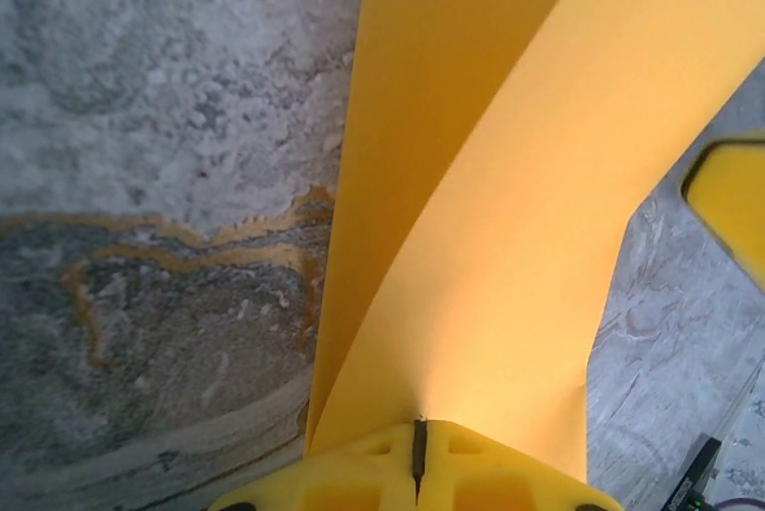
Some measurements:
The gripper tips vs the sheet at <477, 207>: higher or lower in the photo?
lower

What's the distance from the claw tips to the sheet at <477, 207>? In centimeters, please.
approx 4.6 centimeters

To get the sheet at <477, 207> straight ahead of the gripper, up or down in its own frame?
up

